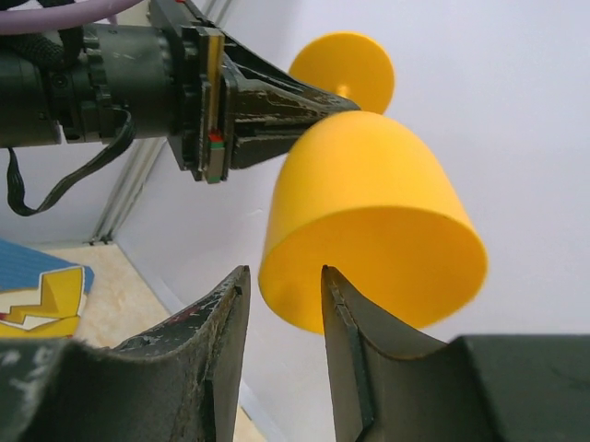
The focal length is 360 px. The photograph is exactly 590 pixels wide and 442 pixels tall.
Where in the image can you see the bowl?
(369, 212)

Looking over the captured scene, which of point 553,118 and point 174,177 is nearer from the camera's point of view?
point 553,118

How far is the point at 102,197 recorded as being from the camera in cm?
70.2

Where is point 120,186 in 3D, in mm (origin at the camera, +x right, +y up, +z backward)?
(-342, 74, -705)

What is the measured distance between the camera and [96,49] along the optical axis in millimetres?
161

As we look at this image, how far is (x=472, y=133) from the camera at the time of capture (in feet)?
1.44

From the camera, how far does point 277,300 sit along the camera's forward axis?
6.27 inches

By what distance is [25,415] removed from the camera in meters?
0.03

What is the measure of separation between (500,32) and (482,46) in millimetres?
22

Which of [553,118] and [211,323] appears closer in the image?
[211,323]

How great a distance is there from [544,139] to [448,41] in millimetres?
165

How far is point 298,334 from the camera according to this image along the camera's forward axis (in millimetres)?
565

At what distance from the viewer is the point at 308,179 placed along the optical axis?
0.469ft

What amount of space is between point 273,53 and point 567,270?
1.610 ft

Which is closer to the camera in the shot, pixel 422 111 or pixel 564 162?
pixel 564 162

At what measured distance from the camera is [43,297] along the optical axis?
50.7cm

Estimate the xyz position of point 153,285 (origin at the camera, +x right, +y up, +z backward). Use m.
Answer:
(-0.269, -0.118, -0.684)

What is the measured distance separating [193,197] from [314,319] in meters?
0.54
